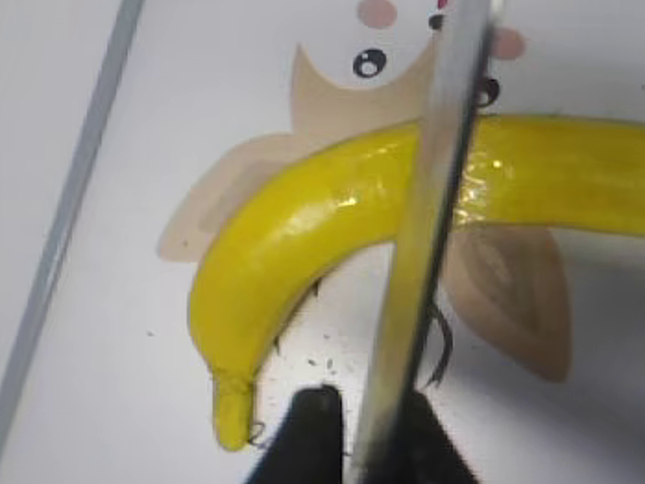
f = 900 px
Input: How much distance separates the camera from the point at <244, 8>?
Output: 30.7 cm
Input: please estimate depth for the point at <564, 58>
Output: 28.5 cm
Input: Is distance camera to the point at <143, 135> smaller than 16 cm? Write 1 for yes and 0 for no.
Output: 0
